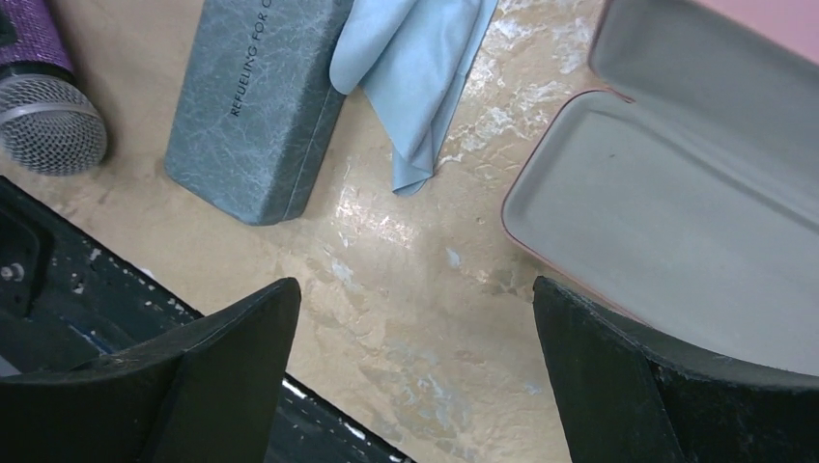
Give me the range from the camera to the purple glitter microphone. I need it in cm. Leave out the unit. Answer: 22.5
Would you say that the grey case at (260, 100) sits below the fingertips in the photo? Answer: no
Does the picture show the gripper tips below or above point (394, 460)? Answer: above
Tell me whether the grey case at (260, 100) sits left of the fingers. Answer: yes
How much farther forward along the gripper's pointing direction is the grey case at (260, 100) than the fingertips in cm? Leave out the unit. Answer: 8.7
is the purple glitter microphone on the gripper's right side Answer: no
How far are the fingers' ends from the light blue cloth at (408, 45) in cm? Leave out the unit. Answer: 11.6
